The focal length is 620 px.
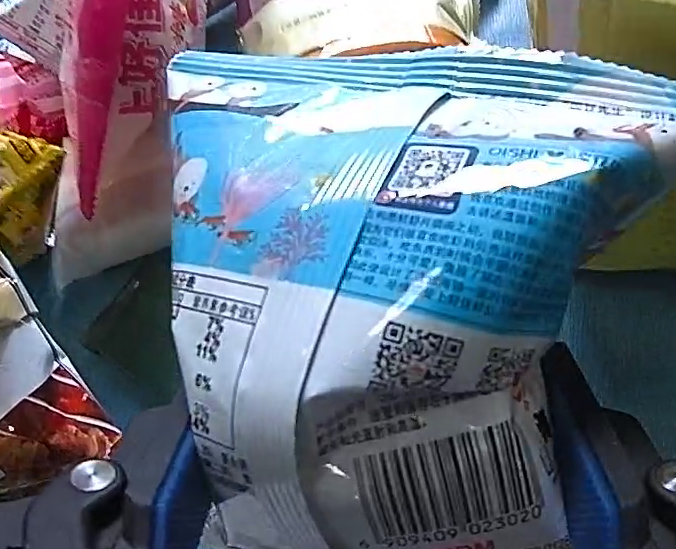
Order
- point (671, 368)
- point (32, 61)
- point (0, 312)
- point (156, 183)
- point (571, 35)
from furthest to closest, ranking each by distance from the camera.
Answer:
point (32, 61)
point (156, 183)
point (671, 368)
point (0, 312)
point (571, 35)

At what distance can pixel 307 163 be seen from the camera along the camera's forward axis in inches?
3.53

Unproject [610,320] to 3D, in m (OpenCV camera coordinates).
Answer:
(0.089, 0.017, 0.189)

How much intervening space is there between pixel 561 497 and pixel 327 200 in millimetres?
59

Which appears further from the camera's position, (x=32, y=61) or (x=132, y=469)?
(x=32, y=61)

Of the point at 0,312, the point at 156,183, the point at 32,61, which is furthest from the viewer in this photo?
the point at 32,61

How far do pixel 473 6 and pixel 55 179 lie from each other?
187mm

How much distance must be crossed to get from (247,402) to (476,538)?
0.134 ft

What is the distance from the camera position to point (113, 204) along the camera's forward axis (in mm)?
221

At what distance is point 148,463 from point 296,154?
0.052 m

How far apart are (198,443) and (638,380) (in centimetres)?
14.5

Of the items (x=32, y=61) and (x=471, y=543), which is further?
(x=32, y=61)

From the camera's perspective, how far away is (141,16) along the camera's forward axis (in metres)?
0.191

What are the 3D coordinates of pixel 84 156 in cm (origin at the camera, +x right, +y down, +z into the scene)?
(-8.6, -3.8, 19.2)

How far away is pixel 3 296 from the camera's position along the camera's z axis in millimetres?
146

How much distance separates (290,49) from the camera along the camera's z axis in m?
0.200

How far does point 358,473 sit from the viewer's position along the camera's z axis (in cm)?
8.5

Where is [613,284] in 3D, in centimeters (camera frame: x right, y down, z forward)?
(9.3, 0.5, 19.4)

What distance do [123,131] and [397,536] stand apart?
0.170 m

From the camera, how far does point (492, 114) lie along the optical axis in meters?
0.085

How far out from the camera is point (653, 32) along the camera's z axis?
0.095 metres

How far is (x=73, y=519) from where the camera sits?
0.239 feet

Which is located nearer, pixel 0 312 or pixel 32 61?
pixel 0 312
